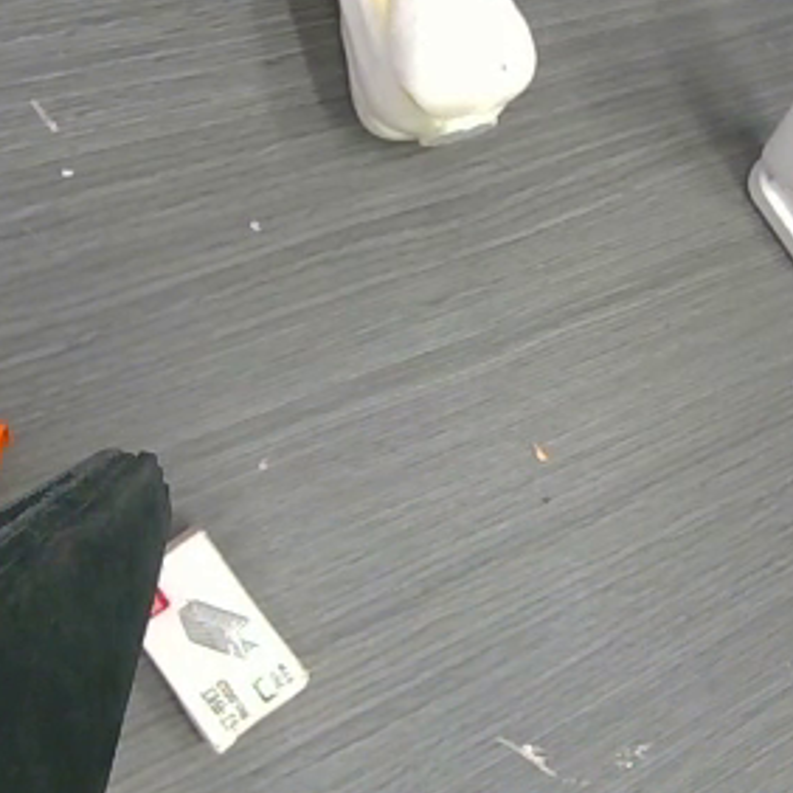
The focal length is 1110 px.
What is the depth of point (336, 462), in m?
0.341
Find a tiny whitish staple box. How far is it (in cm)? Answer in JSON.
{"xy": [212, 648], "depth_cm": 30.1}
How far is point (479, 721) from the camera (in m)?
0.347
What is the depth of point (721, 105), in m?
0.426
